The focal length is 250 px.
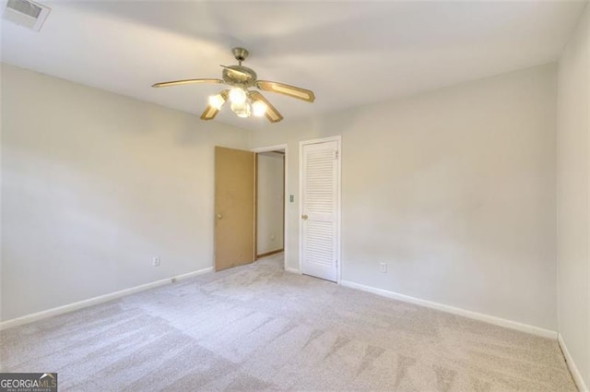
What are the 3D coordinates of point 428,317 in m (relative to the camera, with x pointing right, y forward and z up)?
(1.35, 2.58, -1.24)

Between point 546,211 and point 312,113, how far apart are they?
2.78 meters

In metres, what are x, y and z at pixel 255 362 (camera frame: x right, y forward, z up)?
(-0.29, 1.90, -1.24)

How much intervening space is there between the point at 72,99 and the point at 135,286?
7.37 feet

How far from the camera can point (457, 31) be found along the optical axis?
184cm

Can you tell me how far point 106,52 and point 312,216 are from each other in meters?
2.95

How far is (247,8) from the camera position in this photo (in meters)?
1.62

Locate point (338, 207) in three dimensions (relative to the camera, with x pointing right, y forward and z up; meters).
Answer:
(0.61, 3.54, -0.17)

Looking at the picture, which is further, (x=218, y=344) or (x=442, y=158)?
(x=442, y=158)

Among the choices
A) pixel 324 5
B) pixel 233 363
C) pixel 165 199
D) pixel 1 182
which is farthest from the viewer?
pixel 165 199

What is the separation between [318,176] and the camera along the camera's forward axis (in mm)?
3773

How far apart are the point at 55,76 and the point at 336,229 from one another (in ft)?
11.8

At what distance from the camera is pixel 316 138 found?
12.4 ft

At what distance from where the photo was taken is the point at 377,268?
3188mm

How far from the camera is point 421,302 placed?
2848mm

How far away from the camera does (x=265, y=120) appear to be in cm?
407

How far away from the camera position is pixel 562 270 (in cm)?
205

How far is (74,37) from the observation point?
194 cm

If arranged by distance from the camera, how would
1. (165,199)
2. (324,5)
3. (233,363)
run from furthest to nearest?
(165,199) > (233,363) > (324,5)

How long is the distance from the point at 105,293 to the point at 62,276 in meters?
0.48

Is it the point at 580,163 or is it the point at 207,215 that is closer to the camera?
the point at 580,163

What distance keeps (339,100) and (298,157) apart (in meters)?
1.13

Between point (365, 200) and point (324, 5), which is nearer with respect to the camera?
point (324, 5)
